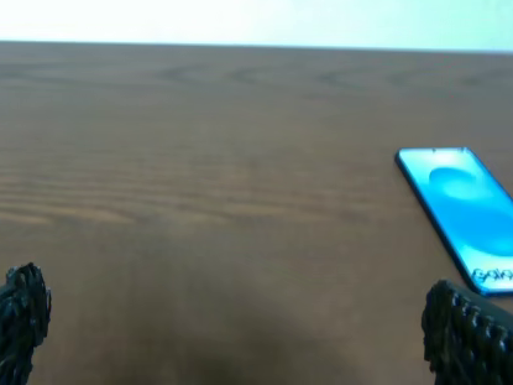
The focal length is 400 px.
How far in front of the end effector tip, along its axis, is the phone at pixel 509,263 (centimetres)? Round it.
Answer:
15 centimetres.
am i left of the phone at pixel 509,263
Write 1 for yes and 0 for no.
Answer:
1
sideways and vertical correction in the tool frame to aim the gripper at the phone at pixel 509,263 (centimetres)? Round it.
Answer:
Right 19 centimetres, down 11 centimetres.
